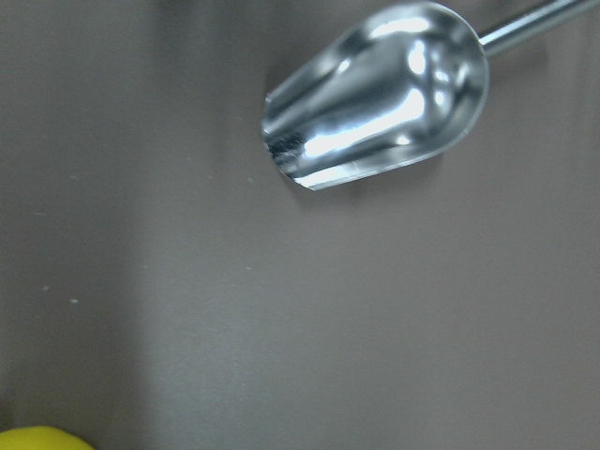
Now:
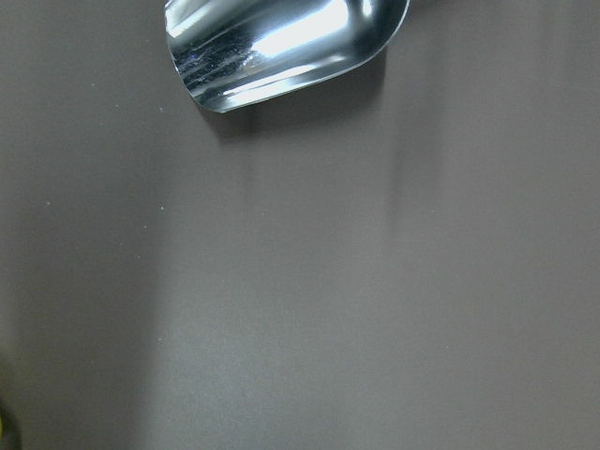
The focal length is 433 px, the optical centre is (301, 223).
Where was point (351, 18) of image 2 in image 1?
[427, 108]
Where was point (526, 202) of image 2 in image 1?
[556, 261]
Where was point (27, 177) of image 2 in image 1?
[126, 241]
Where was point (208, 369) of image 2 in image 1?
[282, 410]
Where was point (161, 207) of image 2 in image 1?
[247, 267]
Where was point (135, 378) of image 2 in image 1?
[217, 420]
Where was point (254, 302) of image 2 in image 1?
[325, 350]
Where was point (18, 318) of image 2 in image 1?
[112, 369]
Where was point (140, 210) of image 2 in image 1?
[228, 270]
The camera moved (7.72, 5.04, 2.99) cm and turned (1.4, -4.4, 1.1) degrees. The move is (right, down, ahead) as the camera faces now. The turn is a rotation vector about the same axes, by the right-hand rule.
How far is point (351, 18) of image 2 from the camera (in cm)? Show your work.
In image 1: (427, 108)
Lens distortion: small
Without the rotation = (427, 108) rotated by (-1.4, 4.4, -1.1) degrees = (461, 114)
Disparity in x = 461 − 351 = 110 px
Pixels from centre = 461 − 301 = 160 px
Depth = (focal length × move right − pixels from centre × move ahead) / disparity = (433 × 7.72 − 160 × 2.99) / 110 = (3342.76 − 478.4) / 110 = 2864.36 / 110 = 26.0 cm
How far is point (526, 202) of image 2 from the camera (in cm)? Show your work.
In image 1: (556, 261)
Lens distortion: small
Without the rotation = (556, 261) rotated by (-1.4, 4.4, -1.1) degrees = (605, 268)
Disparity in x = 605 − 526 = 79 px
Pixels from centre = 605 − 301 = 304 px
Depth = (focal length × move right − pixels from centre × move ahead) / disparity = (433 × 7.72 − 304 × 2.99) / 79 = (3342.76 − 908.96) / 79 = 2433.8 / 79 = 30.8 cm
